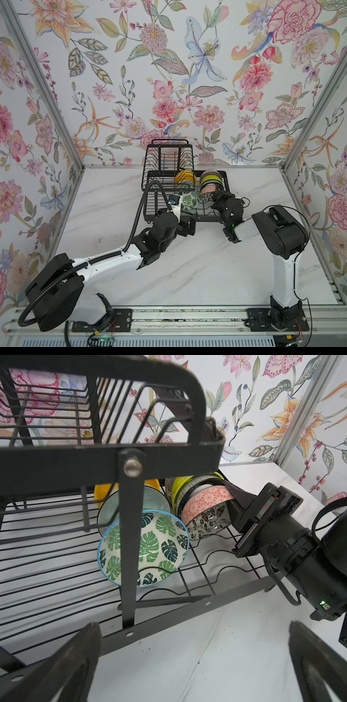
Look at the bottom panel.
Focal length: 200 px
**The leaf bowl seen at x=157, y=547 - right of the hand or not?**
no

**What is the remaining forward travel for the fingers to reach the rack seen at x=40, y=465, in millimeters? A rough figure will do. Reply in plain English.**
Around 15 mm forward.

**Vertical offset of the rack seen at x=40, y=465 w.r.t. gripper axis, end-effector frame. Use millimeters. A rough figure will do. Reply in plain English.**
It's 73 mm up.

